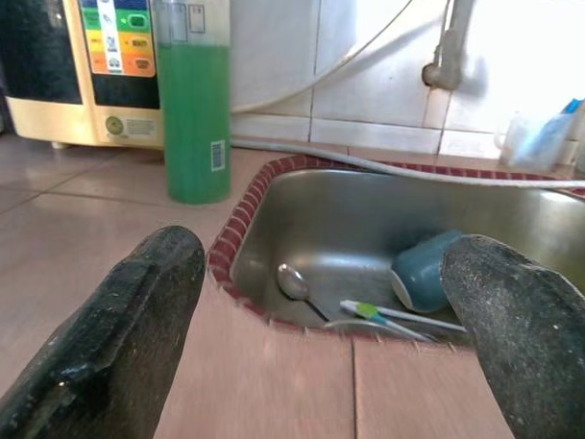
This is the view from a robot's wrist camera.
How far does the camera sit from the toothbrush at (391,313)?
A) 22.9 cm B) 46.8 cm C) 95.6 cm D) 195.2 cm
B
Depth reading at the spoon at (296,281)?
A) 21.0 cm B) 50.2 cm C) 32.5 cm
B
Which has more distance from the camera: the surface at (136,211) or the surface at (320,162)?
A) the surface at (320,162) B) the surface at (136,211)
A
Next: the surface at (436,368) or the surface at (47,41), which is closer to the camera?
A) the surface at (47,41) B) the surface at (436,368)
B
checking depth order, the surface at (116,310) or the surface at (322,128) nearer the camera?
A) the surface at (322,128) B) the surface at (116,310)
B
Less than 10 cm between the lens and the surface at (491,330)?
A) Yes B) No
A
